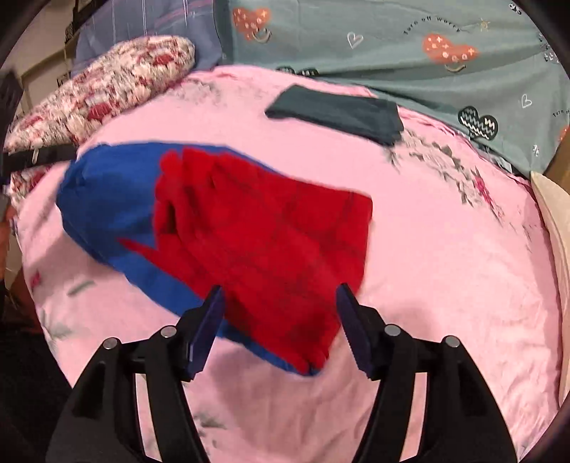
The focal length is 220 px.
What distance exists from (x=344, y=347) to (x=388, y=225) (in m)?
0.14

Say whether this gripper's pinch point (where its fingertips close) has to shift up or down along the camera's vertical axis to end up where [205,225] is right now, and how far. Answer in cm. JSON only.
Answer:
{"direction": "up", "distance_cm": 4.2}

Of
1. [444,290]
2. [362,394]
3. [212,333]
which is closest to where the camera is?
[212,333]

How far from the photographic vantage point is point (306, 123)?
351 mm

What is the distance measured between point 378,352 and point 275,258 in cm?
10.3

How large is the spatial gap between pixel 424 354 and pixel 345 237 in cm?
11.8

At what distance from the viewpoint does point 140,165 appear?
22.5 cm

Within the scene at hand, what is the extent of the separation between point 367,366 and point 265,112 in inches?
15.80

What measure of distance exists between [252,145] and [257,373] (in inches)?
11.28

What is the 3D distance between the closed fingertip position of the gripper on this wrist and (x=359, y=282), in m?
0.07

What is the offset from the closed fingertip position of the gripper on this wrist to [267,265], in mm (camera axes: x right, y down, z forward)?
(-11, -13, 26)

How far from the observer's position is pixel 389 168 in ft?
0.94

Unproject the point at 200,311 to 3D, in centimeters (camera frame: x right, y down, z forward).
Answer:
(-3.6, 3.5, 8.8)

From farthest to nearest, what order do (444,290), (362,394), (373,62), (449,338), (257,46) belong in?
(257,46) > (373,62) > (444,290) > (362,394) > (449,338)

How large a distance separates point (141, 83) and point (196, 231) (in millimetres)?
611

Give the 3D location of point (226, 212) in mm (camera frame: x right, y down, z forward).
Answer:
(-46, -17, 179)

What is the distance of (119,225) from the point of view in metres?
0.17

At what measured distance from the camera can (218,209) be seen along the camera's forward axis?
178mm

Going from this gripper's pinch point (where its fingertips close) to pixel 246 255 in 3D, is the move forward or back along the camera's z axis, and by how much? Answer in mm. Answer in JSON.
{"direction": "forward", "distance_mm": 30}

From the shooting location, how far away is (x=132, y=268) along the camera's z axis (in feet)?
0.48

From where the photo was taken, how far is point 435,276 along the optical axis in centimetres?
18.1

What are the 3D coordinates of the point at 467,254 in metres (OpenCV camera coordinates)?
(0.234, 0.028, 0.201)

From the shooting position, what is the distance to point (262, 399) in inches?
4.35

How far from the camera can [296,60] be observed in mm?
514

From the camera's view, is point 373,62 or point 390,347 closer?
point 390,347

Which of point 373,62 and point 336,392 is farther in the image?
point 373,62

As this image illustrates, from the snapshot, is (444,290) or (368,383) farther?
(444,290)
